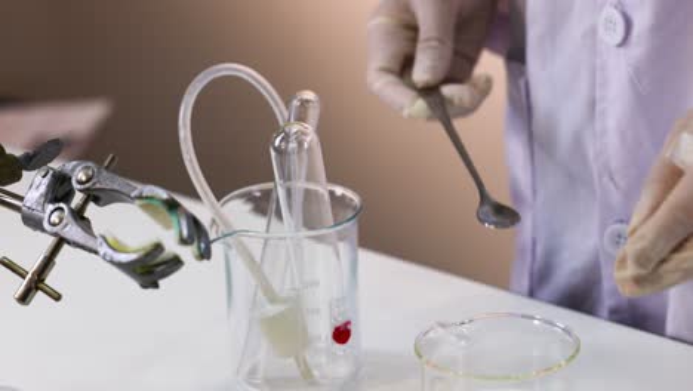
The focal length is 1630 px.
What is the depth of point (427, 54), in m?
1.044
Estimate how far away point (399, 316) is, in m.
0.929
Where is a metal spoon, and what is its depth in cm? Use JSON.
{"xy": [486, 200], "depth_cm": 96.4}
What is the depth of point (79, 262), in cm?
101.2
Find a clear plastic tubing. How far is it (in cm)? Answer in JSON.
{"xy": [205, 185], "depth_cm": 82.6}
